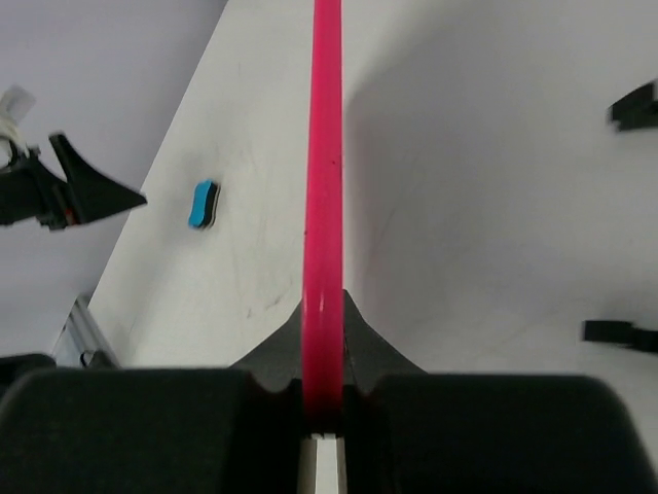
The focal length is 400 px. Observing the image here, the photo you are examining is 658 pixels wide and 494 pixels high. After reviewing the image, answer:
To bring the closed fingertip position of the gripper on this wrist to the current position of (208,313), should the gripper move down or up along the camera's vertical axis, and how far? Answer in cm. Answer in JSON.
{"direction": "down", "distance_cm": 6.2}

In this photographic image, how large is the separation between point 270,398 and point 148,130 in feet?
2.956

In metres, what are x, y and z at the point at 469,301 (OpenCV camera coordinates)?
(0.107, 0.037, 0.309)

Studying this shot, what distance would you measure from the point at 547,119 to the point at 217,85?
57.1 cm

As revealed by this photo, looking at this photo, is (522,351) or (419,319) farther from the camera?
(419,319)

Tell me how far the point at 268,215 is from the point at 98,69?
51.1cm

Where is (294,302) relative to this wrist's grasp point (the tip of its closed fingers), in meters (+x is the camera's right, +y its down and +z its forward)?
(-0.036, 0.035, 0.278)

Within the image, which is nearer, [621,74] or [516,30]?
[621,74]

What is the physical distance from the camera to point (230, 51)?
71.1cm

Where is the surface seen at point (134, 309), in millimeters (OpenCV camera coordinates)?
(-324, 94, 659)

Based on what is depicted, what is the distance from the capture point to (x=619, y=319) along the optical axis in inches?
9.66

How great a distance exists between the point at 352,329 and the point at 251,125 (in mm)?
542

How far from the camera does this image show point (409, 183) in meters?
0.377

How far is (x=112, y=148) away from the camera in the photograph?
0.788 meters

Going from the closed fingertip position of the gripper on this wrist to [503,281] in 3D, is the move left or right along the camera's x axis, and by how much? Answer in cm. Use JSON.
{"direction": "right", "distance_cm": 13.0}

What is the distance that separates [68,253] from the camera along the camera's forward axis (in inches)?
31.36

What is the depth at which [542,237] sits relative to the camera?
0.288 meters

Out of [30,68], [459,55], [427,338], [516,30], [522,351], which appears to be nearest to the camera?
[522,351]

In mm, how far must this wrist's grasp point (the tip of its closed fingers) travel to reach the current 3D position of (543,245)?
207

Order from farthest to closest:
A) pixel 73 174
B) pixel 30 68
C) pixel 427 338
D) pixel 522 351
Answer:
1. pixel 30 68
2. pixel 73 174
3. pixel 427 338
4. pixel 522 351

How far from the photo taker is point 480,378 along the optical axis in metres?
0.033

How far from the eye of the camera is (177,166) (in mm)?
709

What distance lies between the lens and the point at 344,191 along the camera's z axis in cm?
42.8

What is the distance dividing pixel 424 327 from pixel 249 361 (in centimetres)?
26.2

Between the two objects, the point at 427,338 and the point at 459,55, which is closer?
the point at 427,338

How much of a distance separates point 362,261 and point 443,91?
18.2 cm

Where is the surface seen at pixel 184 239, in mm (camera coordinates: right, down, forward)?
(-225, -20, 618)
